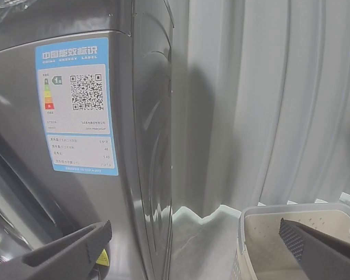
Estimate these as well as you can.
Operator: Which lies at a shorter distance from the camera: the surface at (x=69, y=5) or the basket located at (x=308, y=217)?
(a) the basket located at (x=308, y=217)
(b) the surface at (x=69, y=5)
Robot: (b)
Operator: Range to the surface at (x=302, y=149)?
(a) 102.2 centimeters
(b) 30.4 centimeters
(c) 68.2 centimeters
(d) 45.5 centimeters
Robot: (c)
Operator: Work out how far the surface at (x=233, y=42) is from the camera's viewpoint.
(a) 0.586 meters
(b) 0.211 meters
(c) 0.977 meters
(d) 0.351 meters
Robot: (a)
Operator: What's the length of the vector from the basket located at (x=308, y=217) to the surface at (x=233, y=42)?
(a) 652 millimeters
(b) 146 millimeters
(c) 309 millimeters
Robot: (a)
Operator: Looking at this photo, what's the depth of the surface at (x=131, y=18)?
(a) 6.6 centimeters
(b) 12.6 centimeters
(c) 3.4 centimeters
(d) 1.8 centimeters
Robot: (b)
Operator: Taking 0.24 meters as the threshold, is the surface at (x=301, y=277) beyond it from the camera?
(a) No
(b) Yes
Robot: (b)
